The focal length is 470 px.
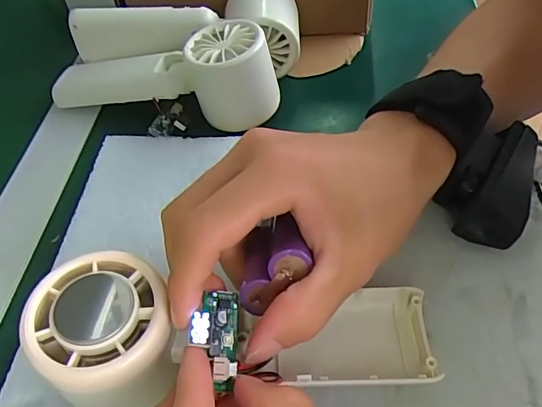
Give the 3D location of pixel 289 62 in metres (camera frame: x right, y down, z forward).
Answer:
(0.014, -0.104, 0.347)

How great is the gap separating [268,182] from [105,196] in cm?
15.4

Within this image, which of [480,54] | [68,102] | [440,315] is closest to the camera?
[440,315]

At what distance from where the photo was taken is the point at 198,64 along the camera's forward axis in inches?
11.45

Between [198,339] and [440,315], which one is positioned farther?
[440,315]

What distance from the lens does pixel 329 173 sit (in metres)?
0.175

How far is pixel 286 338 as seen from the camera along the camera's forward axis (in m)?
0.177

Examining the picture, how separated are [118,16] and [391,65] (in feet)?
0.689

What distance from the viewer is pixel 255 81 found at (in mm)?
301

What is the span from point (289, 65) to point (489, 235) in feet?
0.626

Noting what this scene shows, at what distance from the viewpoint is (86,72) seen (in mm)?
352

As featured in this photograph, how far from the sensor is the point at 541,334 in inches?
8.44

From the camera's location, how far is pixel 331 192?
0.570 feet

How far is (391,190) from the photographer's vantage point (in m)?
0.194

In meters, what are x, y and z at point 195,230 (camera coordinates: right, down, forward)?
(-0.026, 0.009, 0.164)

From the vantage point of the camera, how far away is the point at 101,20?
33.8 cm

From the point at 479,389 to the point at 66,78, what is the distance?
33.4 cm

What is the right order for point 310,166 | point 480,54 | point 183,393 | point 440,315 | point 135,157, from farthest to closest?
point 135,157, point 480,54, point 440,315, point 310,166, point 183,393

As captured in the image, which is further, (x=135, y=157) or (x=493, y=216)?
(x=135, y=157)

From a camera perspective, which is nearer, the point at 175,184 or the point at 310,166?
the point at 310,166

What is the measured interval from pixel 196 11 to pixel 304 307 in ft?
0.816

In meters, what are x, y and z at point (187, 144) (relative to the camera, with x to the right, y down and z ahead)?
(-0.055, -0.039, 0.310)
